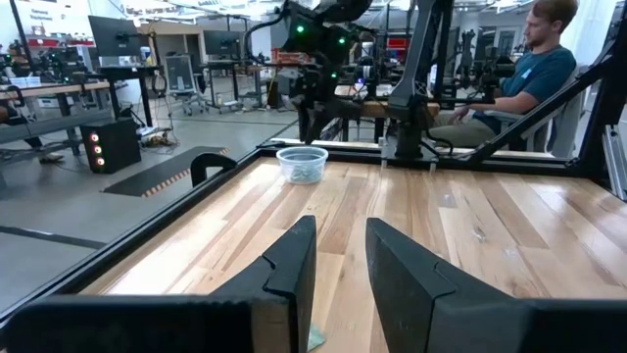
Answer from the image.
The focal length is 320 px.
Prompt: Estimate the real-world distance between the person near [534, 68] and the spot at pixel [445, 264]. I need it in meters. Answer in JSON.
Response: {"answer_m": 1.740}

Prompt: The spot at pixel [371, 299] nearer to the lens than the person near [534, 68]? Answer in JSON.
Response: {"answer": true}

Prompt: Can you tell if the spot at pixel [126, 264] is closer to the camera than the spot at pixel [445, 264]? Answer in JSON.
Response: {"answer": false}

Prompt: how far between the spot at pixel [371, 299] and the spot at pixel [431, 235]
I need it in meters. Answer in JSON.
Response: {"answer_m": 0.165}

Prompt: Is the spot at pixel [145, 206] nearer the camera than the spot at pixel [431, 235] is? Answer in JSON.
Response: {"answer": false}

